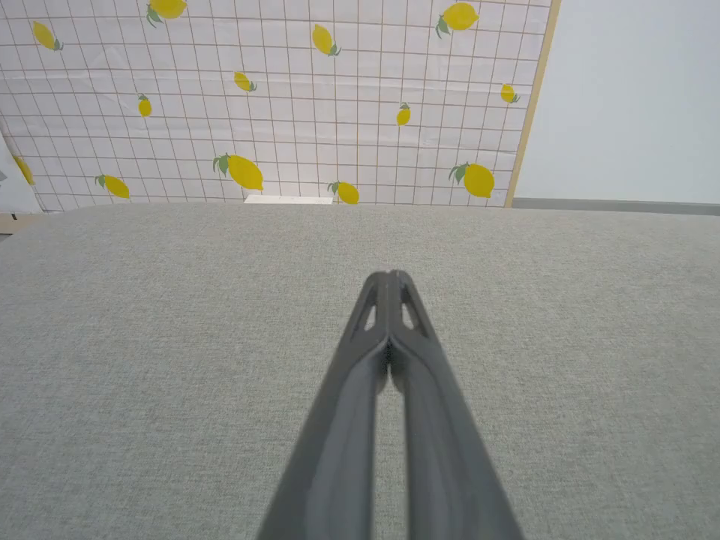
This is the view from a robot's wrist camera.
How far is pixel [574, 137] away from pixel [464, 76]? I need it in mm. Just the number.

460

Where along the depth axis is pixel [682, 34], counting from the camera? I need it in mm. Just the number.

849

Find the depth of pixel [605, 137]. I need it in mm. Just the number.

1011

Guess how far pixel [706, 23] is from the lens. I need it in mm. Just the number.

832

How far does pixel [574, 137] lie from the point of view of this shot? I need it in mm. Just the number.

1014

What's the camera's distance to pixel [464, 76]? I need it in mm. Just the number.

776

